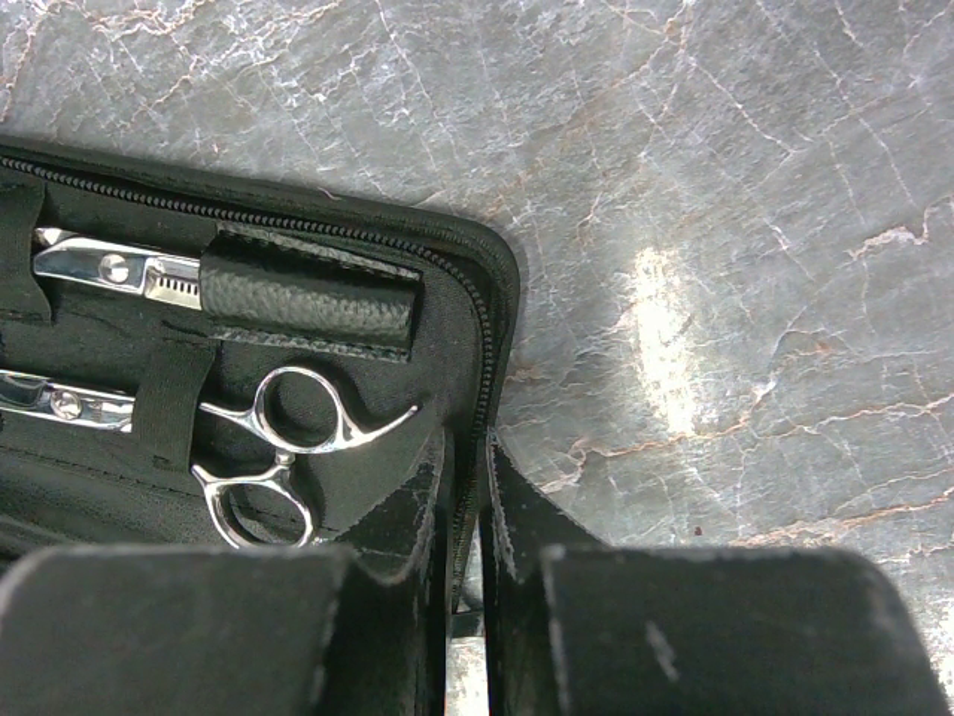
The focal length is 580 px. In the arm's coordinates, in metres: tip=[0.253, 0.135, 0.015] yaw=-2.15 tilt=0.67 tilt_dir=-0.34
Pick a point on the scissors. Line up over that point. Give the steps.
Scissors: pixel (27, 394)
Where the gripper would land: (466, 440)
Error right in the image ≈ -0.123 m
Error up in the image ≈ 0.008 m
Image right, in the arm's axes = (cos(yaw), sin(yaw)) = (cos(-2.15), sin(-2.15)) = (-0.547, -0.837)
Image up, in the arm's axes = (-sin(yaw), cos(yaw)) = (0.837, -0.547)
Move = error right × image right + error up × image up = -0.123 × (-0.547, -0.837) + 0.008 × (0.837, -0.547) = (0.074, 0.099) m
Goal = tip + move = (0.253, 0.135) + (0.074, 0.099) = (0.327, 0.234) m
Distance to move = √(0.074² + 0.099²) = 0.124 m
Lined up to begin with (within 0.02 m)? 0.124 ≥ 0.02, so no
